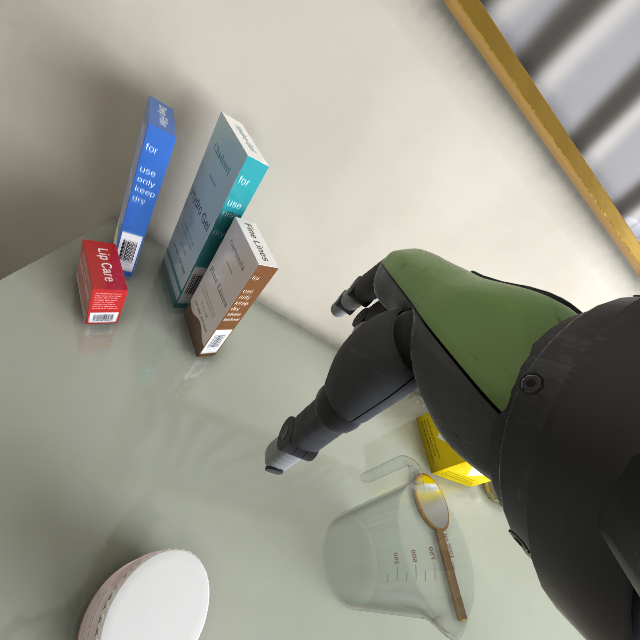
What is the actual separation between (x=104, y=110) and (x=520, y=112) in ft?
1.928

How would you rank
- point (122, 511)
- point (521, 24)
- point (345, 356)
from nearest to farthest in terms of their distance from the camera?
point (345, 356) → point (122, 511) → point (521, 24)

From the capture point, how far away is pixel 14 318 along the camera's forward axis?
1.011 feet

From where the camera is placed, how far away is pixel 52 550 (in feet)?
0.746

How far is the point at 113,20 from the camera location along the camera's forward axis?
33.2 cm

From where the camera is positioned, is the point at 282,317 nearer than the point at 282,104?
No

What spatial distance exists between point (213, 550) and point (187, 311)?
320 millimetres

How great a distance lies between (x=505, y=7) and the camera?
0.974 feet

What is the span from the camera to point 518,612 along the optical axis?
19.81 inches

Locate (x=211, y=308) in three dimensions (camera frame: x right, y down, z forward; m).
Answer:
(-0.156, -0.016, 0.384)

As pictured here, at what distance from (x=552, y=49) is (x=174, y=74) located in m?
0.472

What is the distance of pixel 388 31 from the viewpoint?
12.74 inches

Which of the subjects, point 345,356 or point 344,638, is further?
point 344,638

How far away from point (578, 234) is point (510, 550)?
678 millimetres

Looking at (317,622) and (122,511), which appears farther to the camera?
(317,622)

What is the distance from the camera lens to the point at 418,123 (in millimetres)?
378

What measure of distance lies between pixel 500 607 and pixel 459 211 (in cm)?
70.9

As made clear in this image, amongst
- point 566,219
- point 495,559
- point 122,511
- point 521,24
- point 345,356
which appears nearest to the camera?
point 345,356

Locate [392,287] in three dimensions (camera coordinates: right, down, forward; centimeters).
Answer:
(2.9, -1.3, 10.9)

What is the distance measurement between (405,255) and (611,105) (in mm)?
475

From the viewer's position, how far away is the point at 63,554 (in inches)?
9.04

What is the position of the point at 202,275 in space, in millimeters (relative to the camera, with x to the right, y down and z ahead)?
(-183, -69, 417)

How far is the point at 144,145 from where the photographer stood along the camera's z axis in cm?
30.4
